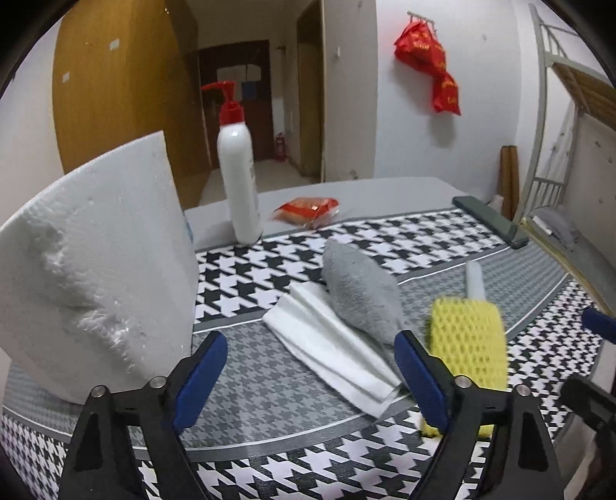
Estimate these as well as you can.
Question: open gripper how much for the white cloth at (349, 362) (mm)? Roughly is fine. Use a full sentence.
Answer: The white cloth at (349, 362) is roughly 43 mm across.

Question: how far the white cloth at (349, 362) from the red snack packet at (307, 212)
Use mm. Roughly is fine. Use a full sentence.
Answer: Measured point to point, the white cloth at (349, 362) and the red snack packet at (307, 212) are 208 mm apart.

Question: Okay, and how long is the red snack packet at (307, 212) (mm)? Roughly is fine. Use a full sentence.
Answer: The span of the red snack packet at (307, 212) along its longest direction is 92 mm.

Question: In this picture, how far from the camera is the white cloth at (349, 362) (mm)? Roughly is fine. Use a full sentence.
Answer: Measured from the camera, the white cloth at (349, 362) is 160 mm away.

